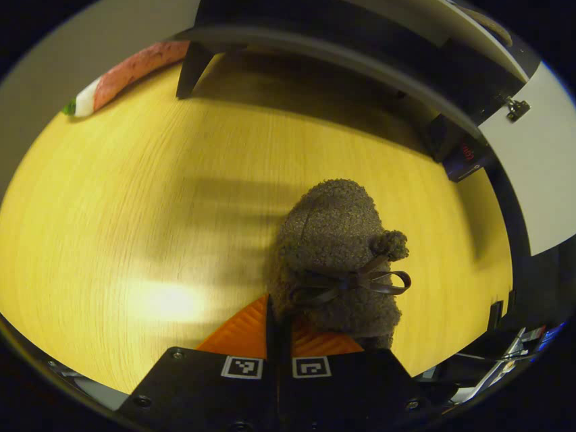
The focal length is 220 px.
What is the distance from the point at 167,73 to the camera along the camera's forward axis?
0.270 m

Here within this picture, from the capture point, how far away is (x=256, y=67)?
342 millimetres

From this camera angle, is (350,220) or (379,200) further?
(379,200)

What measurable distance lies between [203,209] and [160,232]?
5.1cm

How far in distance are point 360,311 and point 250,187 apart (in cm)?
17.7

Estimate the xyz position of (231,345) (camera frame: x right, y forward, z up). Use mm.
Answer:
(-27, 86, -73)

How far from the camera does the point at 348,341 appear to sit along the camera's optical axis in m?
0.092

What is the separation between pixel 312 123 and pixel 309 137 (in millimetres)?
38

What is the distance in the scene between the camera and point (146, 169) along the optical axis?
0.199 m

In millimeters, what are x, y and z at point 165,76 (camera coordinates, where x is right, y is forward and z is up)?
(-219, 266, 287)

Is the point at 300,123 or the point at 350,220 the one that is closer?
the point at 350,220

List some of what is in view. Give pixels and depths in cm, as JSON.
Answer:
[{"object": "fuzzy brown shoe", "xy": [337, 262], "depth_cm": 13.0}]

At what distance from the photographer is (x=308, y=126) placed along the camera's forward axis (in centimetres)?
29.9

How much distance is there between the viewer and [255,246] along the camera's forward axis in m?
0.206

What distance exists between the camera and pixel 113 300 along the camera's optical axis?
14.0 cm

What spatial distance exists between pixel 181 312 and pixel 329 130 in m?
0.334

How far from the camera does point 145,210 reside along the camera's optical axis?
18.5 centimetres

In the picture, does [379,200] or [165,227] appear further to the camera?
[379,200]
